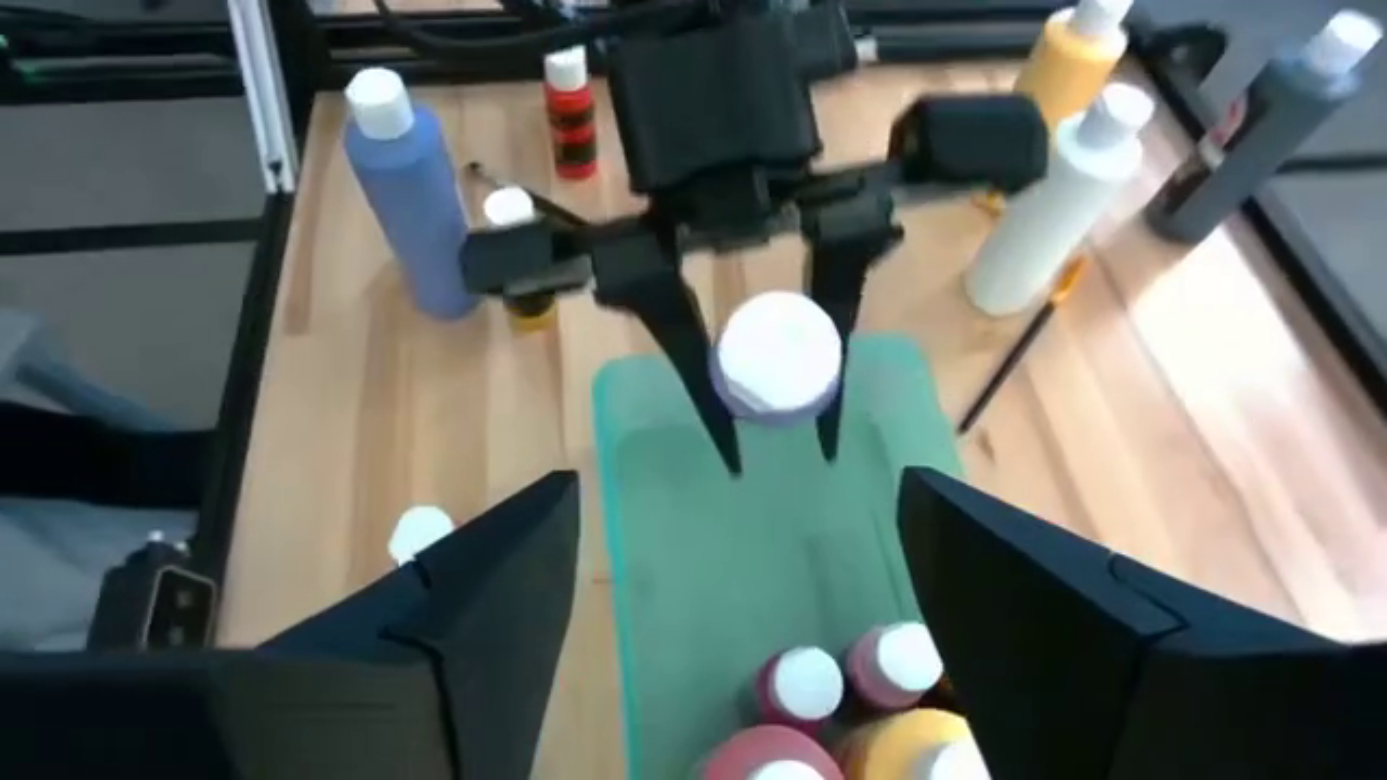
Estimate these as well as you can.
**Question:** If the white cap at (382, 111) were slid sideways to the farther side edge of the photo, which edge would it reach, left or right?
**Answer:** right

**Question:** With col = 1 - int(2 * x / width), which index would the purple bottle at (397, 150) get, column 1 or column 0?
**Answer:** column 1

